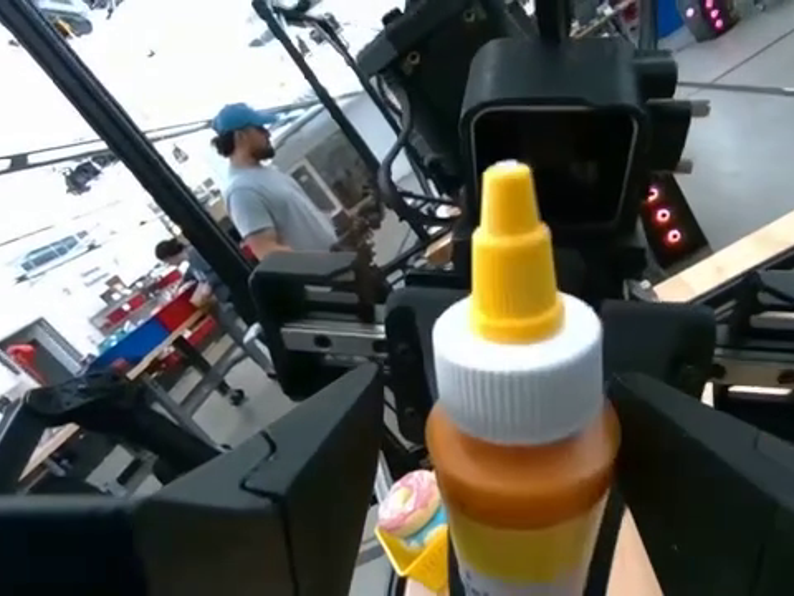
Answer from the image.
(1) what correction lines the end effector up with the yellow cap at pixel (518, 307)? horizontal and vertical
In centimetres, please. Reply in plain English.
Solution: Lining the jaws up with the yellow cap requires a translation of 0.0cm to the right and 2.5cm up.
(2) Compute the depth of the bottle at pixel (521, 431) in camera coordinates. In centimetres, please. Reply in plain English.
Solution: From where the picture was taken, the bottle at pixel (521, 431) is about 8.3cm away.
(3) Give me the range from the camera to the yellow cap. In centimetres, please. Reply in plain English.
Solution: The yellow cap sits 8.1cm from the camera.
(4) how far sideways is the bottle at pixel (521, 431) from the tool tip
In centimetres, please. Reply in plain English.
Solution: I need to move sideways to line up with the bottle at pixel (521, 431), and the move is 0.1cm to the right.
